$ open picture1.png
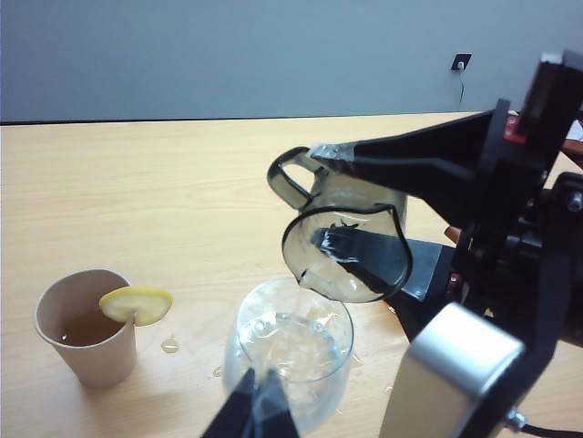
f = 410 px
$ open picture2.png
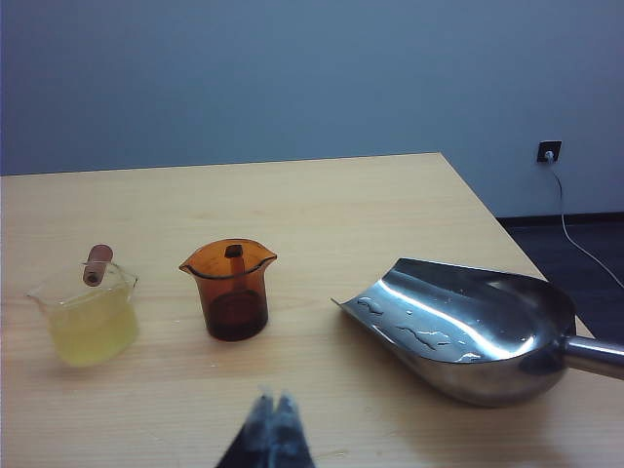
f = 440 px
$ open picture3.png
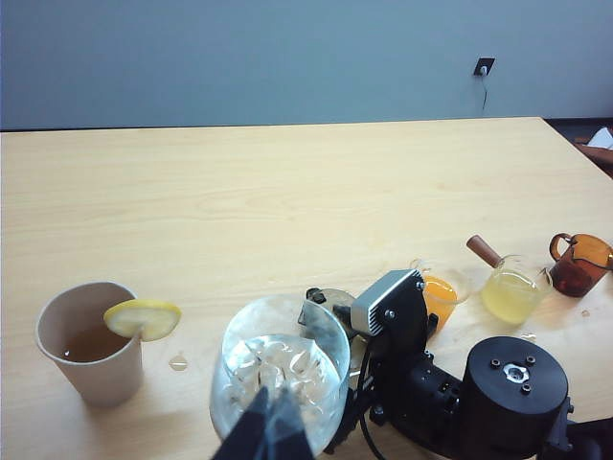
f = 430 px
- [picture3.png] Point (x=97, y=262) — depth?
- 489 mm
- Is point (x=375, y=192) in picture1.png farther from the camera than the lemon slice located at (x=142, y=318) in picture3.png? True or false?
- False
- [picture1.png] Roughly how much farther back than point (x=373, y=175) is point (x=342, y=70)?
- 1869 mm
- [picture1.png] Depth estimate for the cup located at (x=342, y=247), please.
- 202 mm
